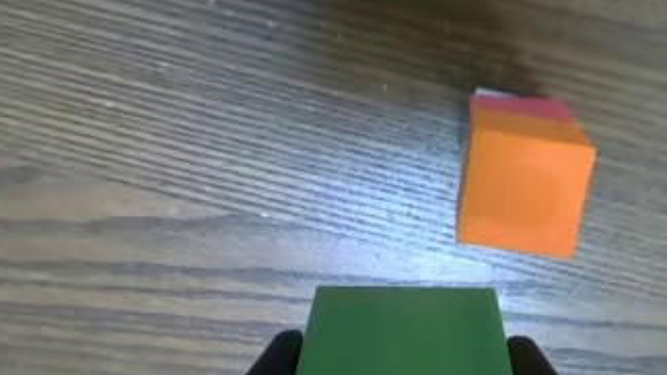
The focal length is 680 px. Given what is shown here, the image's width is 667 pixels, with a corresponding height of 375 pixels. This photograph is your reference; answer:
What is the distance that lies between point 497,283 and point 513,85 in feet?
0.23

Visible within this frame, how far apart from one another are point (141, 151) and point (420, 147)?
9.6 centimetres

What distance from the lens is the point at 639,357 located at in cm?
22.9

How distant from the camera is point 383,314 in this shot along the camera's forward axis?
94 millimetres

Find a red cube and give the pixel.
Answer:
(511, 104)

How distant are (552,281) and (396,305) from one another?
14.8 cm

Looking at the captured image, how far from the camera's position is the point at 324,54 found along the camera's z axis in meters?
0.22

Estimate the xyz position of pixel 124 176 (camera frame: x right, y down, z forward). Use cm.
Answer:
(-7.2, -0.4, 24.3)

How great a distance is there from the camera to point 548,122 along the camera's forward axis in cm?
16.8

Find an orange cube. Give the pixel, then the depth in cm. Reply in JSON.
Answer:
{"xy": [523, 190], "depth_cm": 15.7}

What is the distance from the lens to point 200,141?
0.23 meters

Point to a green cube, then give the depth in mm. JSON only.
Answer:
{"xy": [402, 349], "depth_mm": 86}

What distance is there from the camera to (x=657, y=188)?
212 millimetres

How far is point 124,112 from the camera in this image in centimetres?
23.6

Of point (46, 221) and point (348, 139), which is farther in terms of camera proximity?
point (46, 221)

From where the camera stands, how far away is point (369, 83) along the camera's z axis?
0.22 metres

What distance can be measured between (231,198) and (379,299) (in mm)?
148

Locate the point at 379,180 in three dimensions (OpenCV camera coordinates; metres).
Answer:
(0.016, -0.003, 0.228)

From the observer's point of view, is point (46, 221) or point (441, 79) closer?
point (441, 79)

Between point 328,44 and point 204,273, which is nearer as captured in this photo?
point 328,44
